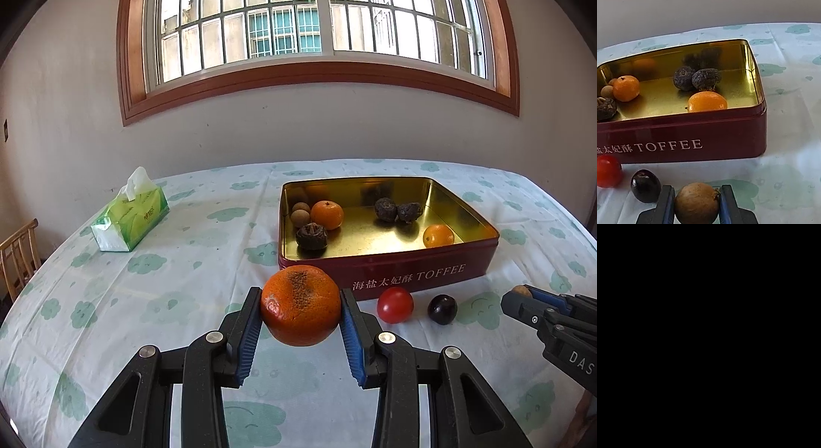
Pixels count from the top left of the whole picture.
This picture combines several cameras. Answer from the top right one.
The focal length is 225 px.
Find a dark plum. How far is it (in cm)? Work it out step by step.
Location: (645, 185)
Edges: (646, 169), (646, 203)
Size in the image = 203 - 169 = 34 px
Physical size ≈ 2.8 cm
Depth = focal length * physical size / size in the image = 225 * 2.8 / 34 = 18.5 cm
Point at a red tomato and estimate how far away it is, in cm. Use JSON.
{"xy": [605, 171], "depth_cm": 18.6}
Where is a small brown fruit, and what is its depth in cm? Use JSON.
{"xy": [697, 205], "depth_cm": 11.0}
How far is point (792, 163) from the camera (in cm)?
18.0
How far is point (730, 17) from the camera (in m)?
0.612
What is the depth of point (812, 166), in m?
0.172
